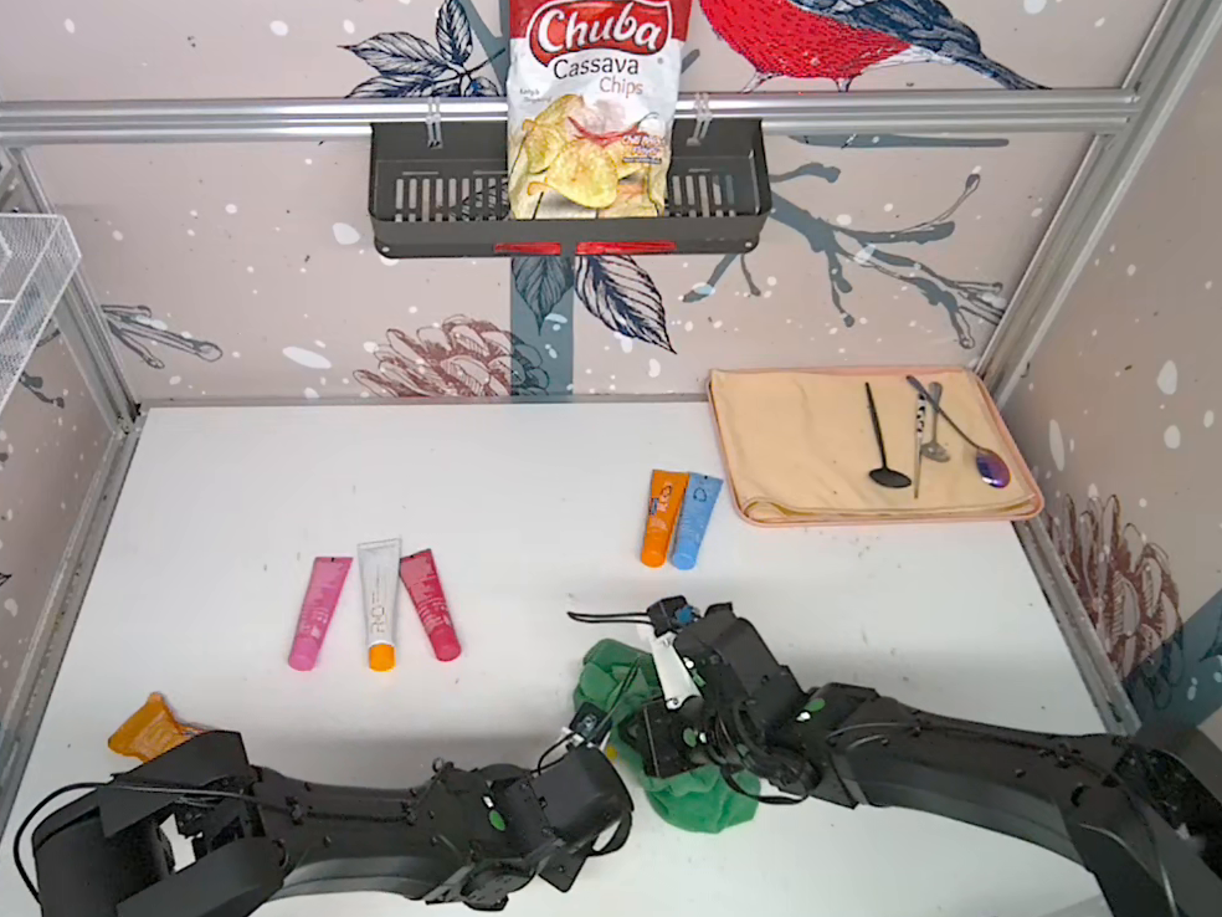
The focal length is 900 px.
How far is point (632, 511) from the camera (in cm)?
111.2
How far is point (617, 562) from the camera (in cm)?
106.2
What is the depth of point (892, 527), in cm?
109.9
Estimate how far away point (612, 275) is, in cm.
116.0
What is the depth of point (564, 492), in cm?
113.3
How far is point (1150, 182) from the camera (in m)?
0.99
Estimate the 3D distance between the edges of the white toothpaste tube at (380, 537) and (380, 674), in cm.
16.9
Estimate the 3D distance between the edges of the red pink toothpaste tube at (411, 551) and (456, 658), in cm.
13.9
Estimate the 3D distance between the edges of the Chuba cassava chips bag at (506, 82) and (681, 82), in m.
0.17
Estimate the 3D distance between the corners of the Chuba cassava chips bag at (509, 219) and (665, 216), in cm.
15.5
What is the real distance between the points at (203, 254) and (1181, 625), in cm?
116.0
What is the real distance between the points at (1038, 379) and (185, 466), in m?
1.12
